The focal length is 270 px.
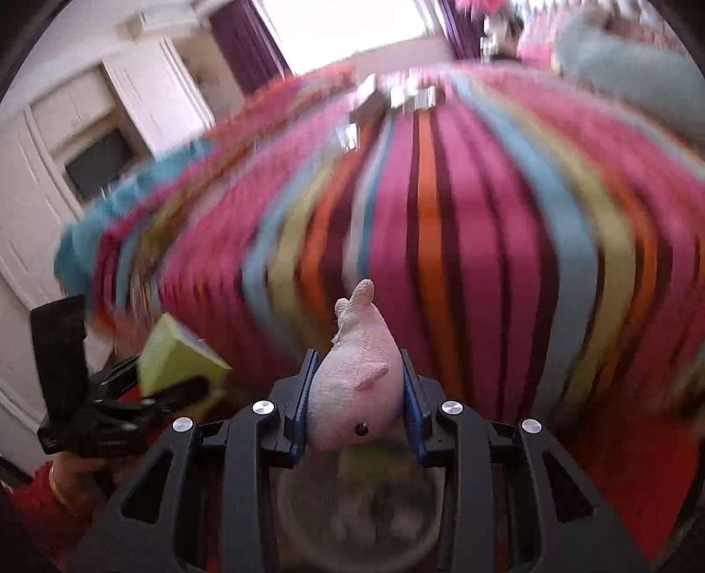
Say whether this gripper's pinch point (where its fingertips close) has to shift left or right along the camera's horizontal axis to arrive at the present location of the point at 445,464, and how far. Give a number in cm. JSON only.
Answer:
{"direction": "right", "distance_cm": 2.4}

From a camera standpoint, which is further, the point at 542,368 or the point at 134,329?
the point at 134,329

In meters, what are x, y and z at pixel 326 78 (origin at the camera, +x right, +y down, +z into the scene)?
(-0.152, -1.021, 1.018)

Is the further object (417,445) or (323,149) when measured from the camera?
(323,149)

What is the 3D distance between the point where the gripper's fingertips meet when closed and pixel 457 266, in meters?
0.09

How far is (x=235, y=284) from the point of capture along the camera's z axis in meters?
0.26

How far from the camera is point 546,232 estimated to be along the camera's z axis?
0.14m

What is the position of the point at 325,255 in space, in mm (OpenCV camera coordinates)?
(-26, -27, 216)

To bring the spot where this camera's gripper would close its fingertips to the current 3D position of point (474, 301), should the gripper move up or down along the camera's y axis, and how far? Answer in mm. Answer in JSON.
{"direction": "up", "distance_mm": 28}

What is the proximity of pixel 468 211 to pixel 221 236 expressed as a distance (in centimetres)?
30.1

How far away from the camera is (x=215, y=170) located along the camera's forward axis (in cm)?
59.6

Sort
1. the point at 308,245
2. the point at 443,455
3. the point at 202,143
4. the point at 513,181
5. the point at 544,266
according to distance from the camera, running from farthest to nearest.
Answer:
the point at 202,143 → the point at 308,245 → the point at 513,181 → the point at 544,266 → the point at 443,455

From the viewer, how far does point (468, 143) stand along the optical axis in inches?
9.90

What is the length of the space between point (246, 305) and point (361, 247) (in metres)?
0.14

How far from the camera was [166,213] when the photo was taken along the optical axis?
0.49 meters

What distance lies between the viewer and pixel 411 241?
185 mm

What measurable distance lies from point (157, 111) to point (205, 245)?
2309mm

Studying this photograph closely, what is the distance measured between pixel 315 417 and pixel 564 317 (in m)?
0.17

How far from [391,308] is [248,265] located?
0.15 metres

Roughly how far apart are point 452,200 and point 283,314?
0.18 m

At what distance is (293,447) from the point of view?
0.06 m

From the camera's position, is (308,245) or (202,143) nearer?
(308,245)

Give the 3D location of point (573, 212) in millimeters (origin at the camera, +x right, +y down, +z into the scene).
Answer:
(153, -55, 142)

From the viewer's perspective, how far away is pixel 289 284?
22.7 centimetres

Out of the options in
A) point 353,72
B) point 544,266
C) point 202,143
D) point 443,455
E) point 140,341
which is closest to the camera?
point 443,455

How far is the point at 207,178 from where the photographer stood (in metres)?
0.57

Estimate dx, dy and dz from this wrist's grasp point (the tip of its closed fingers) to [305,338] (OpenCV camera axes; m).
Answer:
(-0.051, 0.011, 0.127)
